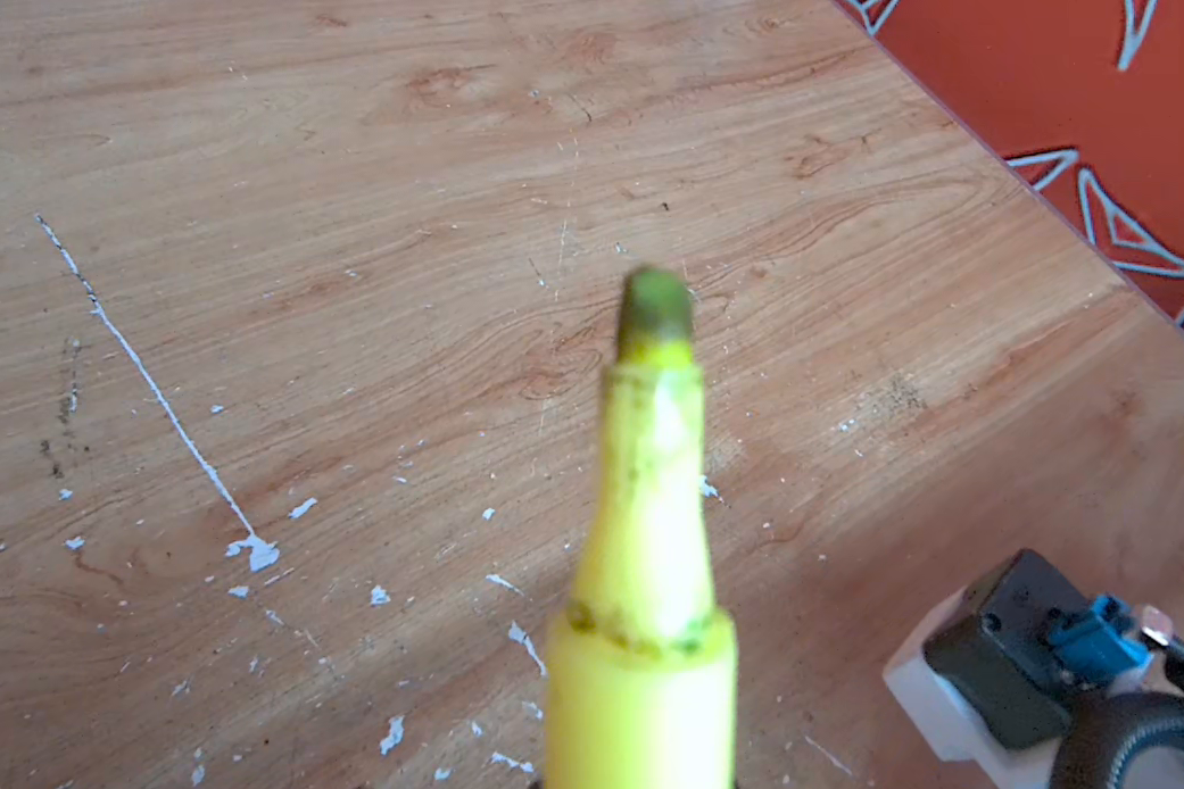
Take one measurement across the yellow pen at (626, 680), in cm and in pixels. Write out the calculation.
Real size ≈ 1.4 cm
Endpoints: (549, 678), (735, 684)
Apparent size = √((735 − 549)² + (684 − 678)²) = 186 px
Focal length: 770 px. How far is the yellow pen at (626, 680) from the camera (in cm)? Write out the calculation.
Distance = focal length × real size / apparent size = 770 × 1.4 / 186 = 5.8 cm
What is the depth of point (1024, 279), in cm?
48.9
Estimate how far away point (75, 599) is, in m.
0.25
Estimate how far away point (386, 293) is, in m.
0.35
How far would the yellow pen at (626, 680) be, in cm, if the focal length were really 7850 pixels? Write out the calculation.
Distance = focal length × real size / apparent size = 7850 × 1.4 / 186 = 59.1 cm
